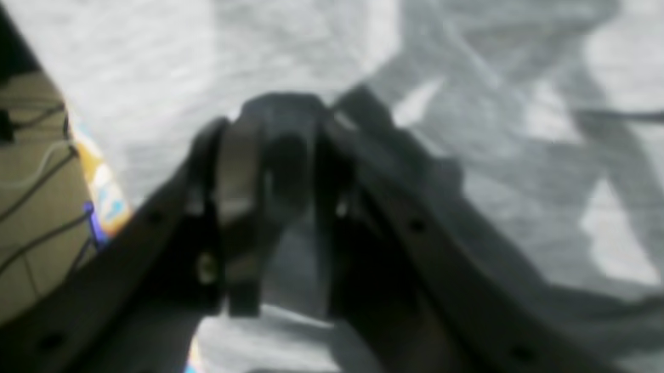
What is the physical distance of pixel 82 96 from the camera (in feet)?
0.499

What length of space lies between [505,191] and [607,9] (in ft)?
0.177

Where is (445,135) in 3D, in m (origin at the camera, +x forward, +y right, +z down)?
(0.131, 0.030, -0.014)

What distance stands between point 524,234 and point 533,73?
0.047m

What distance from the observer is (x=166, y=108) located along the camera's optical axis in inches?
5.86

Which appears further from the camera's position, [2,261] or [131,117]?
[2,261]

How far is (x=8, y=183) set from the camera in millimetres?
1011

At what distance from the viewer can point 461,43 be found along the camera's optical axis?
132mm

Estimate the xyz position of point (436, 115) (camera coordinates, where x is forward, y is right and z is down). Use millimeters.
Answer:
(129, 28, -19)

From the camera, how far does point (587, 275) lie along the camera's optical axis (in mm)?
156

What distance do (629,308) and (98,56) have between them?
0.191 m

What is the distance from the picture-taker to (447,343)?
2.49 inches

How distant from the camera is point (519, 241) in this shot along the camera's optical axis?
145 mm

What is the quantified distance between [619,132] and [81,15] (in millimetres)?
168

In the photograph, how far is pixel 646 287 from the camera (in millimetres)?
157

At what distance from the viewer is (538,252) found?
0.489ft

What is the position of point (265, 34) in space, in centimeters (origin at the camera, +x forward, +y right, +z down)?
(12.7, -1.9, -4.2)

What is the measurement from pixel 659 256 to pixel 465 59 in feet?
0.283

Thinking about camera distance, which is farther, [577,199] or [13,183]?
[13,183]

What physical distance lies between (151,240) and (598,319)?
0.148m
